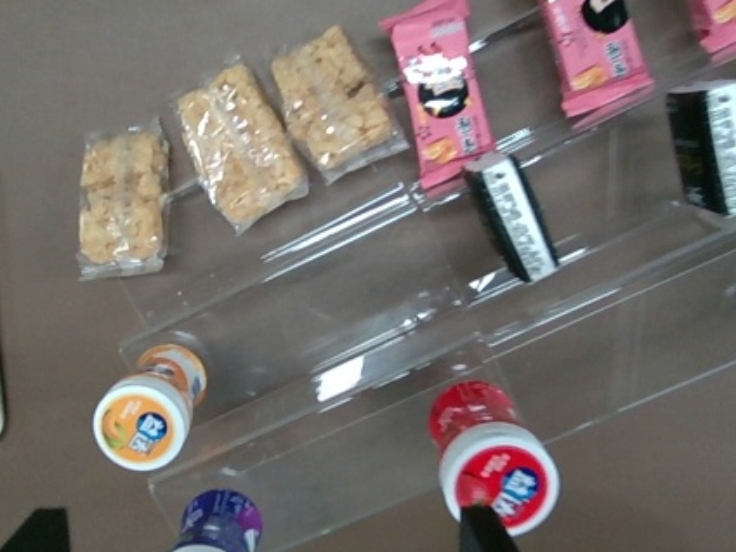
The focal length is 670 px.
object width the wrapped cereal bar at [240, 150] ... 0.072 meters
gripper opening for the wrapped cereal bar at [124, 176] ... 0.063 meters
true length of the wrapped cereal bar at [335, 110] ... 0.101 meters
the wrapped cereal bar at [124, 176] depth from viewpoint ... 0.496 meters
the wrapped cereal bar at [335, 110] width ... 0.070 meters
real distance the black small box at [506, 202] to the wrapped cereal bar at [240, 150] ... 0.199 meters
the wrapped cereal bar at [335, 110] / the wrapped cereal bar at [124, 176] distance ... 0.164 meters
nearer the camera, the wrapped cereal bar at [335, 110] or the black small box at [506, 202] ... the black small box
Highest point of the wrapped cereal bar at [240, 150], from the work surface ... 0.058 meters
